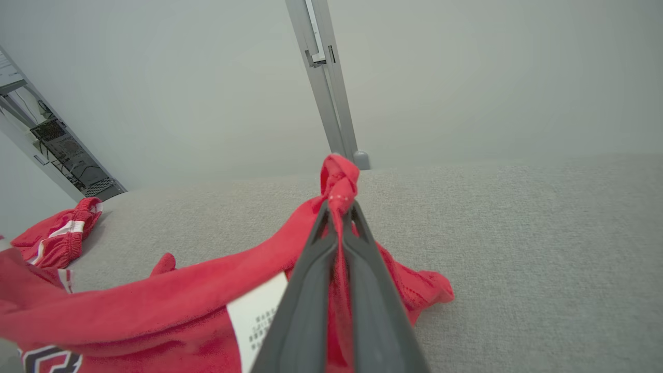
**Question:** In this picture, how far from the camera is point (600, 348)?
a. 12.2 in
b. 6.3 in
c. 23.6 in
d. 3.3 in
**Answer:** b

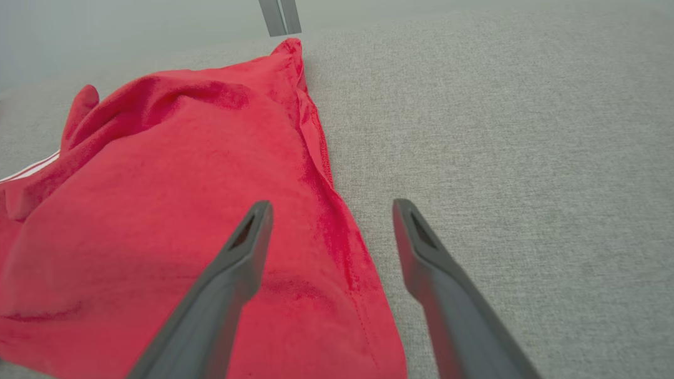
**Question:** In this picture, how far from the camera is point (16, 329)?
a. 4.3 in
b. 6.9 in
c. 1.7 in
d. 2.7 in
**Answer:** b

